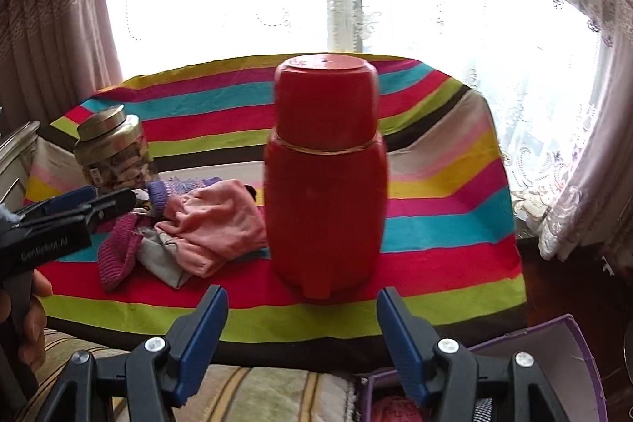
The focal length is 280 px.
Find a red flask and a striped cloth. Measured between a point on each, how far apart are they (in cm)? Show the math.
Red flask: pixel (325, 178), depth ≈ 21.7 cm
Striped cloth: pixel (444, 260), depth ≈ 32.7 cm
Gap across the image ≈ 18.7 cm
Depth gap = 32.7 − 21.7 = 11.0 cm
Distance = √(gap across the image² + depth gap²) = √(18.7² + 11.0²) = 21.7 cm
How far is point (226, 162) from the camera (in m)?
0.523
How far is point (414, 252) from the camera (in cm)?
34.1
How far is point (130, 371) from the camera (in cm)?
6.3
